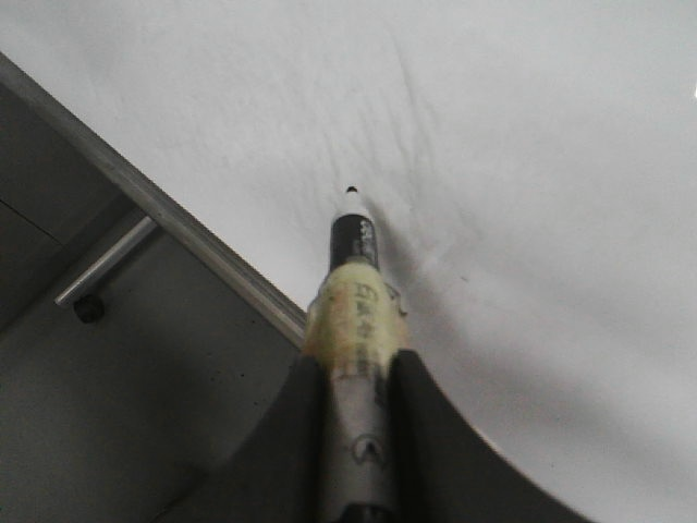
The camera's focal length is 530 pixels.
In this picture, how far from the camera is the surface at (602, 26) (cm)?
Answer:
15.0 cm
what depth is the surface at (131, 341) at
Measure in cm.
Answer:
120.9 cm
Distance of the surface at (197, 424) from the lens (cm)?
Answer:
110.8 cm
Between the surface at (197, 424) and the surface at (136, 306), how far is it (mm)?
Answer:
322 mm
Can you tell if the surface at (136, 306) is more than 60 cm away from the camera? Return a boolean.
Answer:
true
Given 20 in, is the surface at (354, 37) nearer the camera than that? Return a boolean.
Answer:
true
